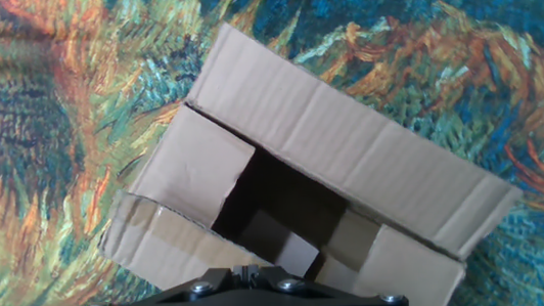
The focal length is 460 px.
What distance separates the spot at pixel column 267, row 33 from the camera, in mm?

About 440 mm.

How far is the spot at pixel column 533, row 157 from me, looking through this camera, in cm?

Roughly 44.2 cm from the viewpoint.

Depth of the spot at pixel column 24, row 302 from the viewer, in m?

0.420 m, roughly.

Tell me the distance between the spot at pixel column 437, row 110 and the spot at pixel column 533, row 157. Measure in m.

The distance is about 0.098 m.

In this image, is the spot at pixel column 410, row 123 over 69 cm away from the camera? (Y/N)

N.

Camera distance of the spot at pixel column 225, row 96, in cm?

Its depth is about 28.5 cm.

